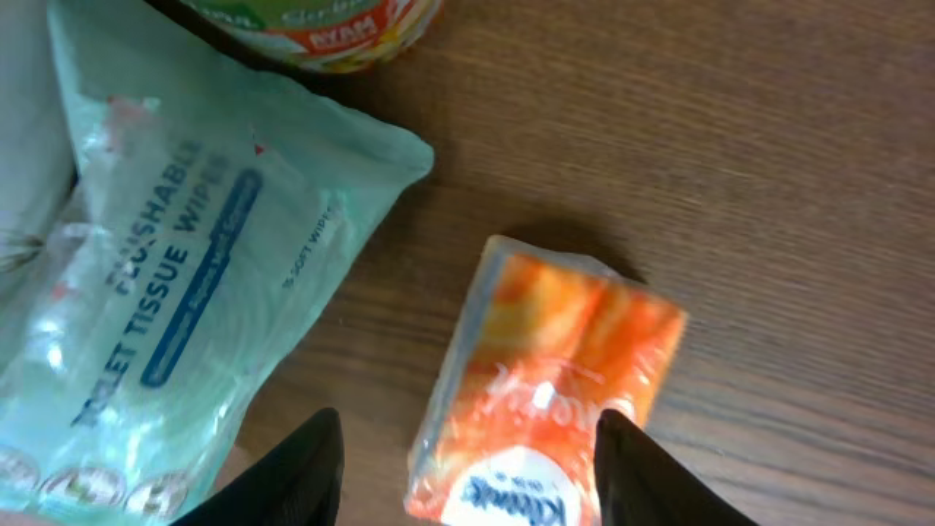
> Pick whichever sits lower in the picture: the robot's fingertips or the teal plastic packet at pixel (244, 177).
the robot's fingertips
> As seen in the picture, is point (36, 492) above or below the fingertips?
below
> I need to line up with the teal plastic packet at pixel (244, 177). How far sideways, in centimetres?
left: 4.5
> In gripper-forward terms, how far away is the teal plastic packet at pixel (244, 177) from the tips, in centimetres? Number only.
2.4
